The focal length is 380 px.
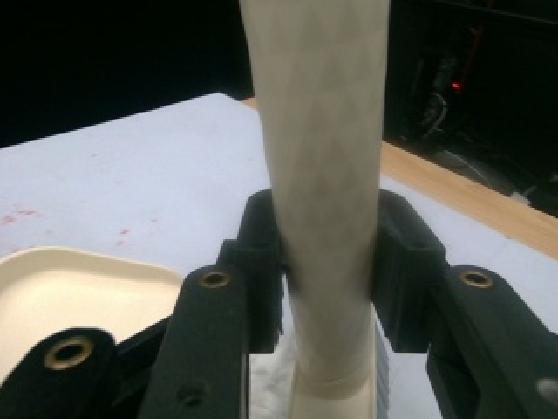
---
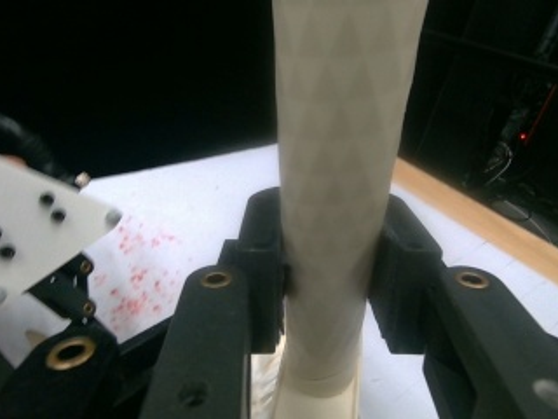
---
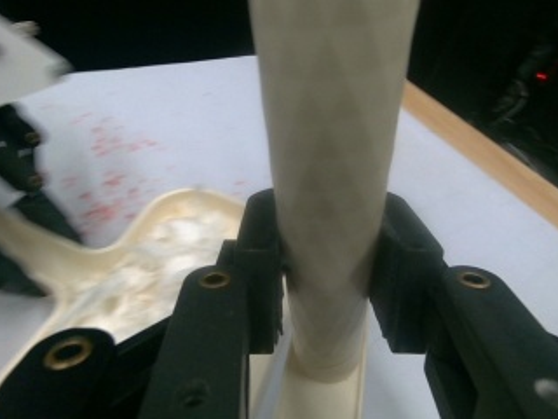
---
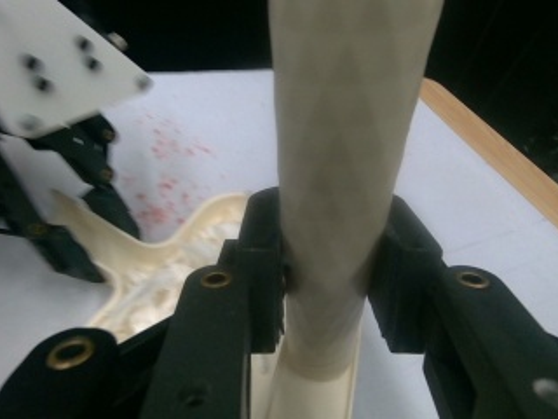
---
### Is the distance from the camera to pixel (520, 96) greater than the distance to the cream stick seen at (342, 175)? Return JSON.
{"value": true}

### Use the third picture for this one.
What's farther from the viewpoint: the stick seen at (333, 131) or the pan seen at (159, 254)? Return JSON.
{"value": "pan"}

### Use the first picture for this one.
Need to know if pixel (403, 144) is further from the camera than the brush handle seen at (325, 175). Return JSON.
{"value": true}

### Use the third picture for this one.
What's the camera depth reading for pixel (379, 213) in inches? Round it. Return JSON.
{"value_in": 3}

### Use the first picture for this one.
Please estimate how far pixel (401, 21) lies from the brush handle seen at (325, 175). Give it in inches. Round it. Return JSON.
{"value_in": 55}

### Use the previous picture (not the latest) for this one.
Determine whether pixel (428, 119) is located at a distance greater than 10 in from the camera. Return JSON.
{"value": true}

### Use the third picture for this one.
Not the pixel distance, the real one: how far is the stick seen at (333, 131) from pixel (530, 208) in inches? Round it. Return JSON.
{"value_in": 14}

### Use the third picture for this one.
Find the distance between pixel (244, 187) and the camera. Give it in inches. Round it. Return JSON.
{"value_in": 11}

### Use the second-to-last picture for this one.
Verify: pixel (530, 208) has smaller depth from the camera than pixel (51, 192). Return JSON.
{"value": false}

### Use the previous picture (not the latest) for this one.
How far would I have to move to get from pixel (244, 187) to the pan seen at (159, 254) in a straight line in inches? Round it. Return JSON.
{"value_in": 4}

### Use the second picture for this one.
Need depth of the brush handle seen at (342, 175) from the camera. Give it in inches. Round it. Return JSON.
{"value_in": 3}

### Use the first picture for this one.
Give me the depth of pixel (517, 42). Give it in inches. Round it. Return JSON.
{"value_in": 56}

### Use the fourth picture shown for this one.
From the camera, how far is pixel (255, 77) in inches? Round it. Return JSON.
{"value_in": 16}

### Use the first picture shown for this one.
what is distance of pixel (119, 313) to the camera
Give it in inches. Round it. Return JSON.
{"value_in": 9}

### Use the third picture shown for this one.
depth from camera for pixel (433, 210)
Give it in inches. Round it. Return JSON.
{"value_in": 12}

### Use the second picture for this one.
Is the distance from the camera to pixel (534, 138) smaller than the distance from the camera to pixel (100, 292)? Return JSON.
{"value": false}

